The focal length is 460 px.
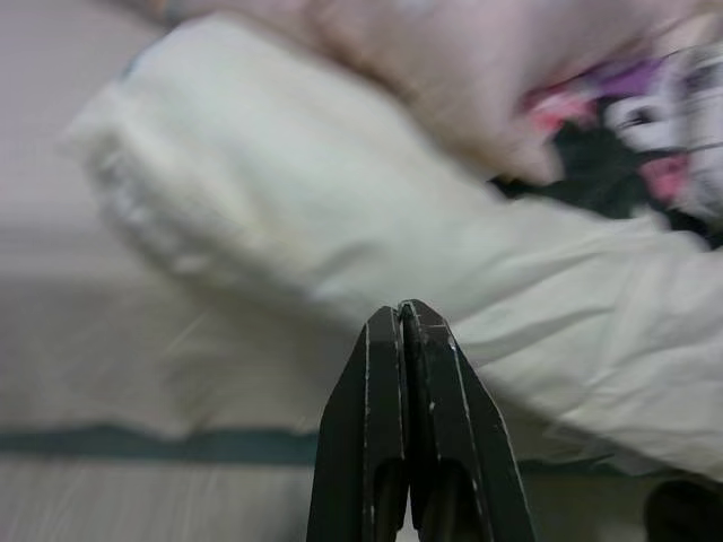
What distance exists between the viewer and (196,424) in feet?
1.335

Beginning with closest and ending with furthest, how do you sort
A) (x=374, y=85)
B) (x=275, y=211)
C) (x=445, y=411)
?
(x=445, y=411) → (x=275, y=211) → (x=374, y=85)

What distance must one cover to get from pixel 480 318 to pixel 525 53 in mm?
121

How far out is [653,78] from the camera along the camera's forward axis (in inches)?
12.24

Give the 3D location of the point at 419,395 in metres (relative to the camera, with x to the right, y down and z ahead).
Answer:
(0.009, 0.021, 0.077)

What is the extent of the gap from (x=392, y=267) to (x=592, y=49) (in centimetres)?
17.3

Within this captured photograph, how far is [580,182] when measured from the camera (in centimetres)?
25.0

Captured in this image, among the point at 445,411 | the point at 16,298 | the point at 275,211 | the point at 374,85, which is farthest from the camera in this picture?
the point at 16,298

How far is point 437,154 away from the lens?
9.06 inches

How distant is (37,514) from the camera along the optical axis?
0.572m

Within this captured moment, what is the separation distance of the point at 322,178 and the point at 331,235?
2.6 cm

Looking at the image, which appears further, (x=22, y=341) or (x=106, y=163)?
(x=22, y=341)

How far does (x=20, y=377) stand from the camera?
358mm

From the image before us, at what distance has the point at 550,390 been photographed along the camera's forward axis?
226 mm

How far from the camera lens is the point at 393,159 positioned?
0.715 feet

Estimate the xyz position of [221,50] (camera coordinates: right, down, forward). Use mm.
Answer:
(-73, -110, 233)

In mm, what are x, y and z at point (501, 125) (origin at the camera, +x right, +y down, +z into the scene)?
(60, -64, 207)

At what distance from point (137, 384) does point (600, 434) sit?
1.059ft

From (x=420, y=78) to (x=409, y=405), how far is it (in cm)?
17.8

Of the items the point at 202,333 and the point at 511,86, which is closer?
the point at 511,86

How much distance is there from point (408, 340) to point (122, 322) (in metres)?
0.271

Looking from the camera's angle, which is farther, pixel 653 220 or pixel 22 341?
pixel 22 341

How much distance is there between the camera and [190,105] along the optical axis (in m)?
0.208
